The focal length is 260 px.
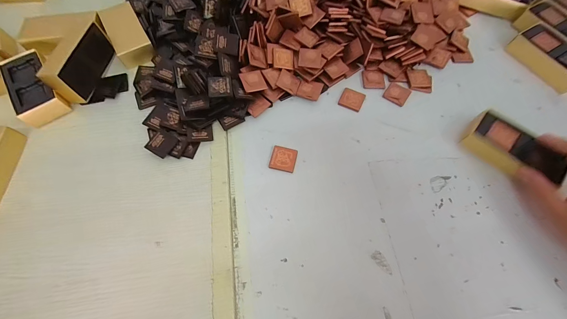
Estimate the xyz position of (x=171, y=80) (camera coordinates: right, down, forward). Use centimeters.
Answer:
(-16.3, -11.5, 37.1)

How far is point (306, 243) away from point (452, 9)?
473mm

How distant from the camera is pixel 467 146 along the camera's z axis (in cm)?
35.7

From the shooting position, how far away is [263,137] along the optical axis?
36.2 cm

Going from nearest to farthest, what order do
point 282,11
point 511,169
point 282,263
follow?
point 282,263 → point 511,169 → point 282,11

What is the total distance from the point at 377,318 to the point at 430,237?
115 mm

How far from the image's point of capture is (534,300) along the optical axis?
11.21 inches

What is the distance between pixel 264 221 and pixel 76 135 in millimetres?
295

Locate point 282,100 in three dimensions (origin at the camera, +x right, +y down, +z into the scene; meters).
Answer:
(-0.002, -0.089, 0.390)

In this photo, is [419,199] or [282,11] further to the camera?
[282,11]

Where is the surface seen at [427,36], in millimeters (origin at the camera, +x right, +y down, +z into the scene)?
(228, -194, 404)

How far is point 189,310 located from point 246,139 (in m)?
0.216

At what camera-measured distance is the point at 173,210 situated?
322 millimetres

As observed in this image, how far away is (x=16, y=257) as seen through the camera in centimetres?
30.0

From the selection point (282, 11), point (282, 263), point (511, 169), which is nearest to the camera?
point (282, 263)

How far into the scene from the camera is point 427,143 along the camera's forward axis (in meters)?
0.369

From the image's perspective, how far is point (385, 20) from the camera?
401 mm

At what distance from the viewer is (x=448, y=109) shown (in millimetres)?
391

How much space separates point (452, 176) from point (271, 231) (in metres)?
0.251

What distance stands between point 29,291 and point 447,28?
2.260 feet

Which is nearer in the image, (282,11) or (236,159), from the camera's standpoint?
(236,159)

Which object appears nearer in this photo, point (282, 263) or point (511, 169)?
point (282, 263)

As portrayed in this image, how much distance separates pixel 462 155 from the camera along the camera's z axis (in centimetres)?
35.4
